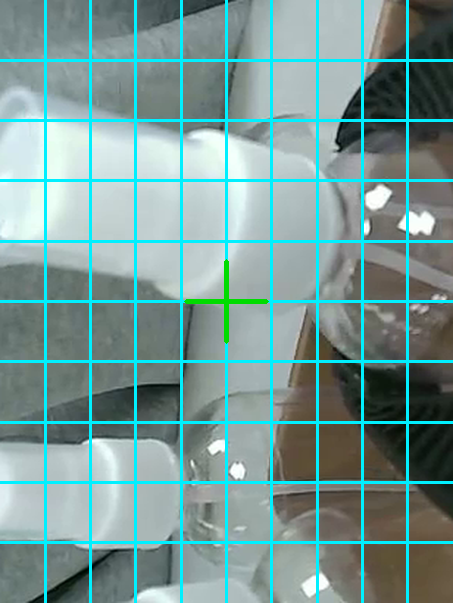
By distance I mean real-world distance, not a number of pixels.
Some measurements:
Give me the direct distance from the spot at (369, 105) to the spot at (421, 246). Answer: approximately 2.9 centimetres
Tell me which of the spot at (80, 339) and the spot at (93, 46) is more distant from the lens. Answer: the spot at (80, 339)
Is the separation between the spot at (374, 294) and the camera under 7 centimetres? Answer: nope
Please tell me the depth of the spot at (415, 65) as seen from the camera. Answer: approximately 9.9 centimetres
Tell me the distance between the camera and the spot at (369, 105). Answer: approximately 11.2 centimetres
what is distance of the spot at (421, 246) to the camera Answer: approximately 10.1 centimetres
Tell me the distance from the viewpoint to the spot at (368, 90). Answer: approximately 11.1 centimetres
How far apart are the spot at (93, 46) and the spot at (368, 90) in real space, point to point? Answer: approximately 23.8 centimetres
